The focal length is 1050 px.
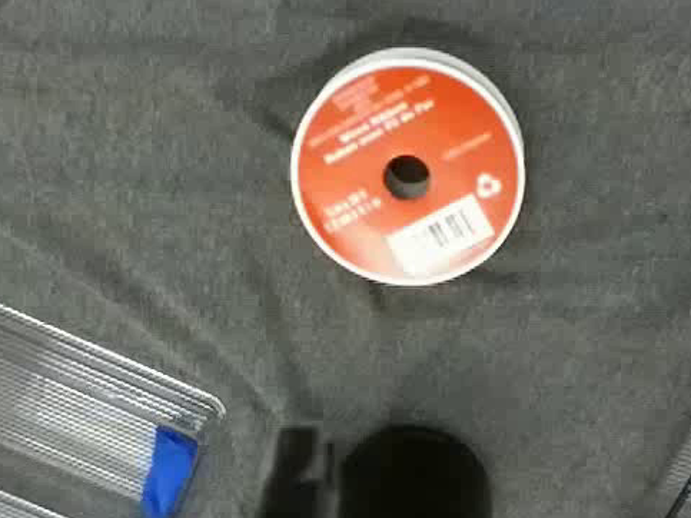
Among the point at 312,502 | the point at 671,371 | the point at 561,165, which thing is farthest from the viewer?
the point at 671,371

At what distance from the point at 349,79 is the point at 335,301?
0.119 metres

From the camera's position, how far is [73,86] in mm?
493

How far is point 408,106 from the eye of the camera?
44.1 centimetres

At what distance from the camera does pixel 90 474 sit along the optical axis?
0.576 metres

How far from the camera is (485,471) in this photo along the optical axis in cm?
54.3

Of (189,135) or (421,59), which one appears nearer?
(421,59)

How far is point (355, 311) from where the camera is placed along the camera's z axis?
1.692 feet

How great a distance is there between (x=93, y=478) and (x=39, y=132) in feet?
0.635

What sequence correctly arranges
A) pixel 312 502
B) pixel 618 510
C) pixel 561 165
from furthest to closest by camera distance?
pixel 618 510, pixel 561 165, pixel 312 502

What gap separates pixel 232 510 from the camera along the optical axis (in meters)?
0.580

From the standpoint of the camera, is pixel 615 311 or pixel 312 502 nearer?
pixel 312 502

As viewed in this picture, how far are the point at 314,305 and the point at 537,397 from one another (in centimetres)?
12.1

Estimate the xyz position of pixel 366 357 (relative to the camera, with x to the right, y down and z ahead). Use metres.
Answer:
(0.011, 0.049, 0.525)

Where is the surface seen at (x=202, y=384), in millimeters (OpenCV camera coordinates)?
(-74, 65, 547)

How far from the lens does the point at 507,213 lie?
1.478 ft

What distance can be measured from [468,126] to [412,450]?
0.155 m

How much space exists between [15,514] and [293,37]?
0.946ft

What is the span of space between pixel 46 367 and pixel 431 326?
204 mm

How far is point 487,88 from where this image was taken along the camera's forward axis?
17.00 inches

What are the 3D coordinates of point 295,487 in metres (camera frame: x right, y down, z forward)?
(-0.006, 0.029, 0.134)

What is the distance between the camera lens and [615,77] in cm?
44.6

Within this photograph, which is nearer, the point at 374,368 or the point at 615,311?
the point at 615,311
